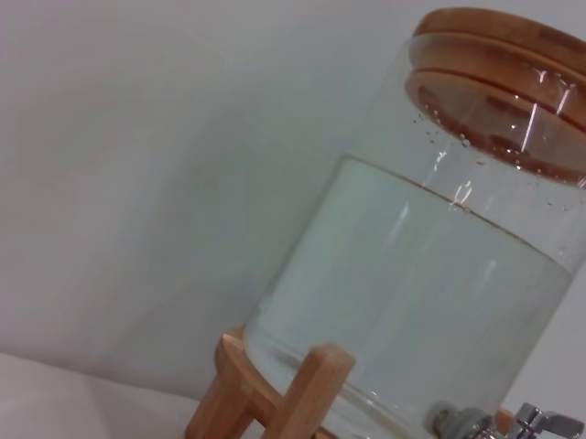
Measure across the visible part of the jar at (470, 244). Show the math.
Physical size ≈ 13.5 cm
Endpoints: (336, 170), (562, 296)
Size in the image = √((562 − 336)² + (296 − 170)²) = 259 px
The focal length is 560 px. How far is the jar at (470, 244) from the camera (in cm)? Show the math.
Distance = focal length × physical size / size in the image = 560 × 13.5 / 259 = 29.2 cm
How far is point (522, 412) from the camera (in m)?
0.270
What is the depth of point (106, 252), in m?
0.424
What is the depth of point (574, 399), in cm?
69.4
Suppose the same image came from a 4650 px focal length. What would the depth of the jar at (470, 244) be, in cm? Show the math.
Distance = focal length × physical size / size in the image = 4650 × 13.5 / 259 = 242.4 cm
